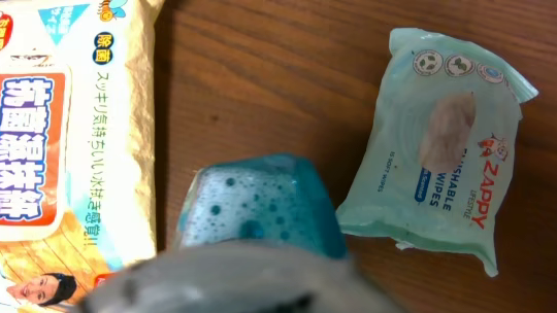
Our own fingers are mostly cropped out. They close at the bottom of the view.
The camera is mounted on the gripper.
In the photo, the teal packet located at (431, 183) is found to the right of the gripper.
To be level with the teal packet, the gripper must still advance 7.6 cm.
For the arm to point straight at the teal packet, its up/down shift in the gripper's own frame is 0.4 cm up.
